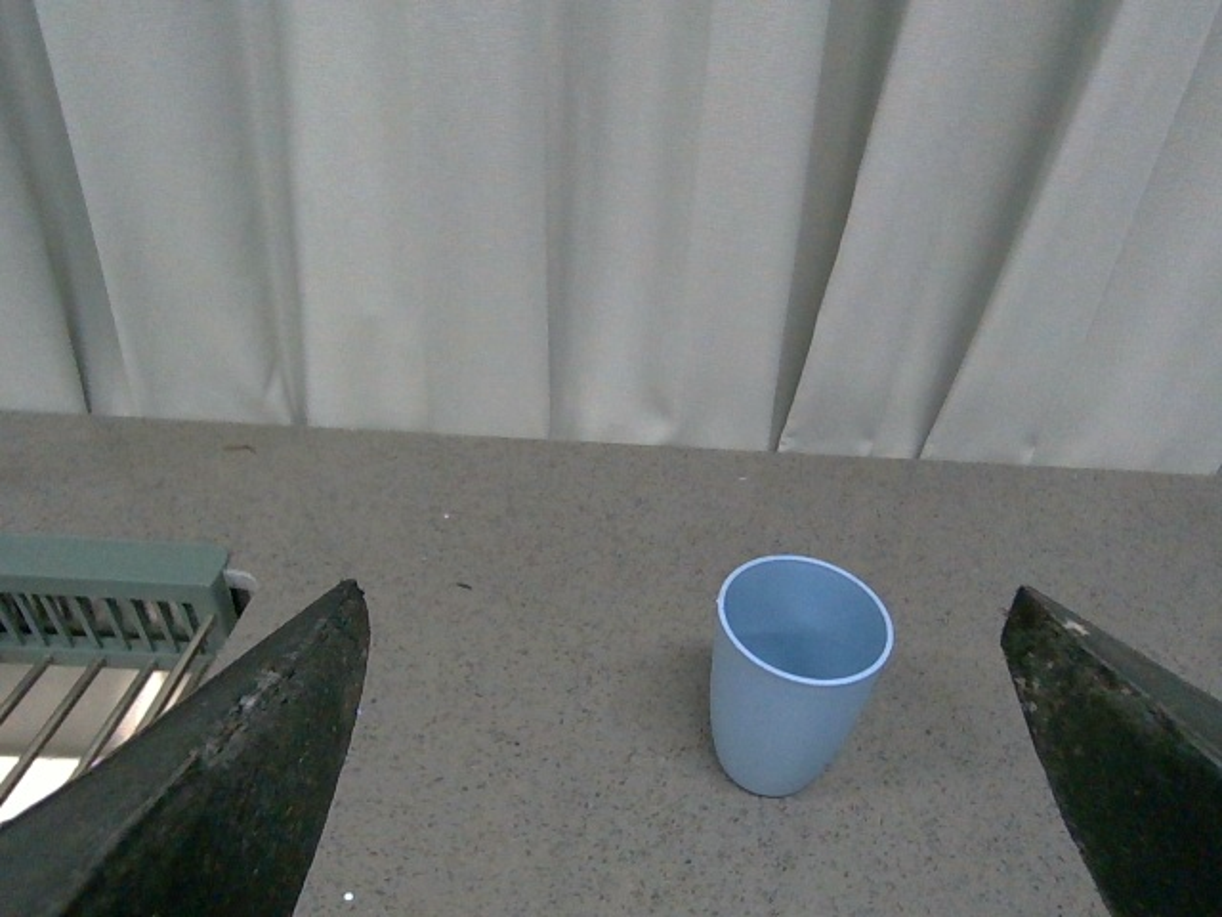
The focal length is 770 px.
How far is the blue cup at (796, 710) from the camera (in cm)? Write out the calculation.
Physical size ≈ 11.7 cm
Edge pixels: (788, 794), (811, 558)
Apparent size = √((811 - 788)² + (794 - 558)²) = 237 px
Depth = focal length · physical size / apparent size = 770 · 11.7 / 237 = 38.0 cm
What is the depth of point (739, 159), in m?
0.521
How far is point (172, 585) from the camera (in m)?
0.452
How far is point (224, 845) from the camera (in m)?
0.069
